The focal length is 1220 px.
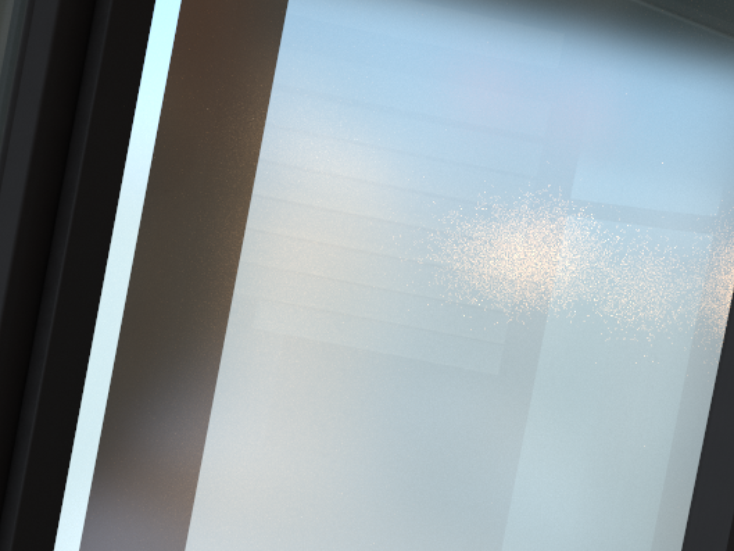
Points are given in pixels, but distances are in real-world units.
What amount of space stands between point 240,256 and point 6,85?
181mm

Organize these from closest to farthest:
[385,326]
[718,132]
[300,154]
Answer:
[718,132]
[385,326]
[300,154]

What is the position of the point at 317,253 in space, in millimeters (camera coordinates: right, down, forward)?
(-32, -14, 806)

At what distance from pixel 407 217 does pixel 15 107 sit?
0.83ft

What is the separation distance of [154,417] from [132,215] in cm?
14

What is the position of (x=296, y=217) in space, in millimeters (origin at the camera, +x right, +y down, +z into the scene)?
(-46, -38, 817)

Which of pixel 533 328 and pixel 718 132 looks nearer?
pixel 718 132

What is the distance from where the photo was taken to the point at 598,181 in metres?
0.69

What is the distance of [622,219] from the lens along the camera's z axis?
0.68 meters

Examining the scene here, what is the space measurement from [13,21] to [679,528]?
0.50m

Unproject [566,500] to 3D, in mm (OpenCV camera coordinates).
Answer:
(112, 126, 677)

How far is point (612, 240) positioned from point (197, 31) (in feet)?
1.16

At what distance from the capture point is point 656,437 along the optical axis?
65 cm

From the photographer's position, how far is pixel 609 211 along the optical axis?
0.68 m

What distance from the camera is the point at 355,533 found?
0.76 metres

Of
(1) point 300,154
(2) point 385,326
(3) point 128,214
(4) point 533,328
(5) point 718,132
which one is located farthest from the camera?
(3) point 128,214

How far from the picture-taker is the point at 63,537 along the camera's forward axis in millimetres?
889

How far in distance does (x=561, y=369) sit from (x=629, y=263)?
0.07 meters

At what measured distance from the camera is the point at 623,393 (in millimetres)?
663

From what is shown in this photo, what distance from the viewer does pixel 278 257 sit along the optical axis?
2.69 ft

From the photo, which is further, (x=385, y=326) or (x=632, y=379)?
(x=385, y=326)

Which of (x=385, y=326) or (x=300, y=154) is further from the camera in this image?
(x=300, y=154)

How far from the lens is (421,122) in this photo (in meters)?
0.77
